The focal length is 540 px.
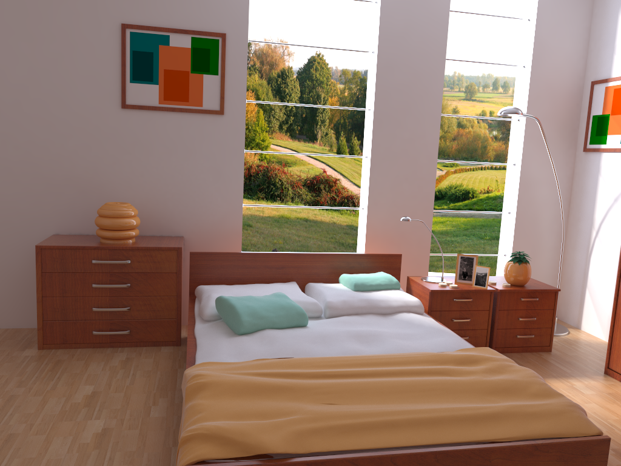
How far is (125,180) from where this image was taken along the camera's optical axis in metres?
3.49

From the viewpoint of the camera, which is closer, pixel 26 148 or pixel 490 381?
pixel 490 381

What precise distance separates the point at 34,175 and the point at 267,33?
9.99 feet

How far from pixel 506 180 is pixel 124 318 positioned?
9.86 feet

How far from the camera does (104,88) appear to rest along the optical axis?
11.1 ft

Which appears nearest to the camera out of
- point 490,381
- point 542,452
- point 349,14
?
point 542,452

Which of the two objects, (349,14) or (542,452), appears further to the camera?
(349,14)

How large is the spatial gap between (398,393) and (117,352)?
1.85 meters

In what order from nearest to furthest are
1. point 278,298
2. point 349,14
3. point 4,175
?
1. point 278,298
2. point 4,175
3. point 349,14

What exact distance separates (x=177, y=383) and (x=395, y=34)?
2.67 m

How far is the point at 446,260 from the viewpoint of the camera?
19.9ft

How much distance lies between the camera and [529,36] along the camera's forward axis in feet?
13.1

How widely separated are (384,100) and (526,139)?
3.81 ft

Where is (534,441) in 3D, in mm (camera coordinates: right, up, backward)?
(746, -693, -1790)

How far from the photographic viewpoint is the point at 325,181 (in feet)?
19.4

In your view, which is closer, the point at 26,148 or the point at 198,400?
the point at 198,400

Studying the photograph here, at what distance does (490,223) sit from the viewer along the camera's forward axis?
595 centimetres

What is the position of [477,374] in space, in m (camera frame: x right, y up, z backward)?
(0.69, -0.58, -2.22)

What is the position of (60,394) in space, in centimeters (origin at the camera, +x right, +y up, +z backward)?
(-121, -78, -260)

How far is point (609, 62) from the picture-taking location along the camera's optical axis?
384 cm

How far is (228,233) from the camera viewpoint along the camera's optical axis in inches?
145

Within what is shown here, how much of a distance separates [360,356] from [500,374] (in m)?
0.59

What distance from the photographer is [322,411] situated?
1.85 metres
